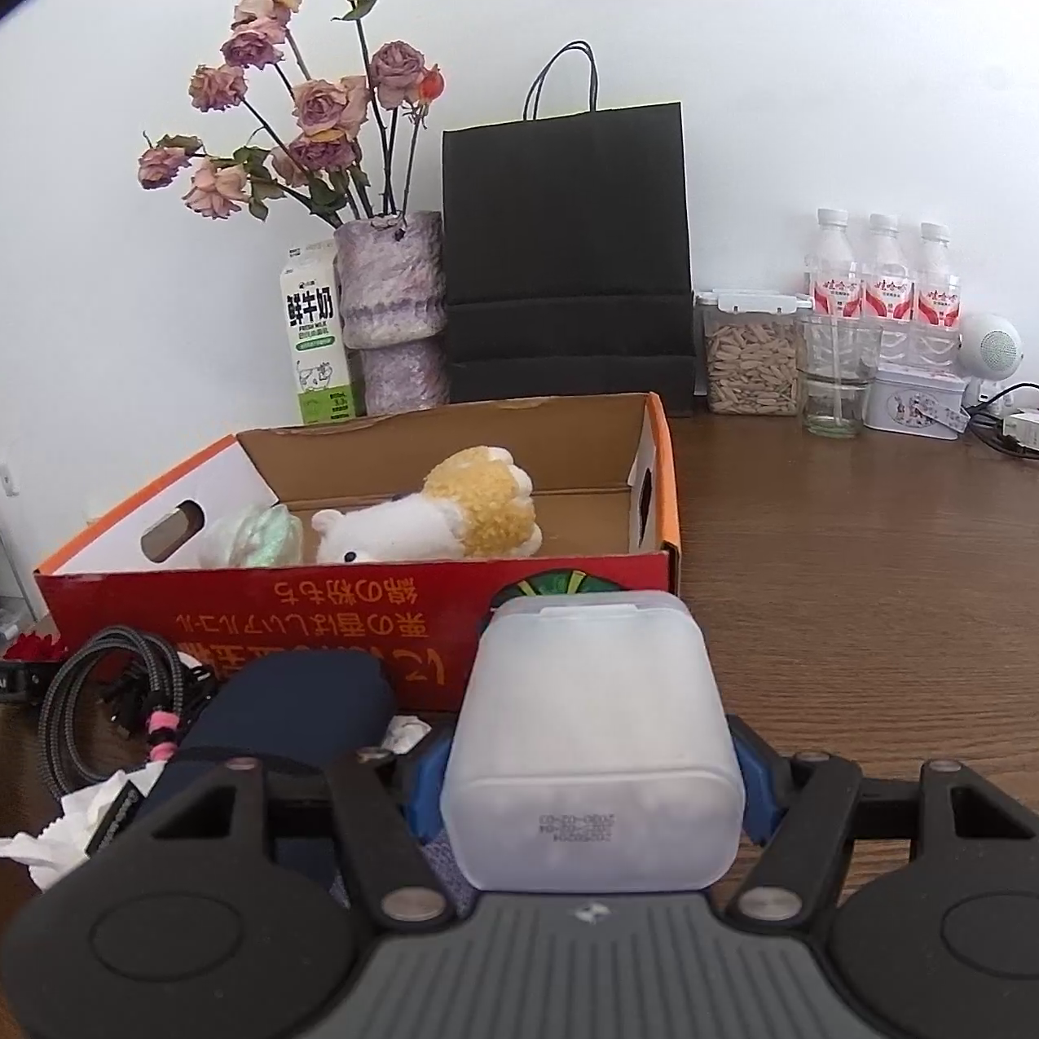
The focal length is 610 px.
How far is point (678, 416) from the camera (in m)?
0.59
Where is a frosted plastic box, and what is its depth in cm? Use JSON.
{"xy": [591, 776], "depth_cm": 9.2}
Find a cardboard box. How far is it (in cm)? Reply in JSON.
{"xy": [595, 455], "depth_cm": 40.8}
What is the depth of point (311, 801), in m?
0.09
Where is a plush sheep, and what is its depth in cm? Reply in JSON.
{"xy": [473, 507], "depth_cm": 29.0}
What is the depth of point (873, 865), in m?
0.15
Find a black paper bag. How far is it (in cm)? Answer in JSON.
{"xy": [568, 275], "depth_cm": 54.5}
